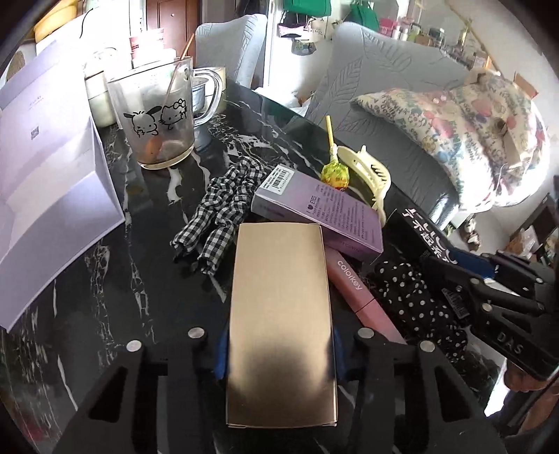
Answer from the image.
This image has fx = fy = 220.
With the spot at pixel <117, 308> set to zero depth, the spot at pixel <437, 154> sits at 0.107 m.
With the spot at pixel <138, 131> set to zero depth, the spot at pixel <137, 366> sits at -0.094 m.
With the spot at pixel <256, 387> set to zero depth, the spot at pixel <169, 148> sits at 0.111 m.
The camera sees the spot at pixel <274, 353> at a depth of 0.078 m.
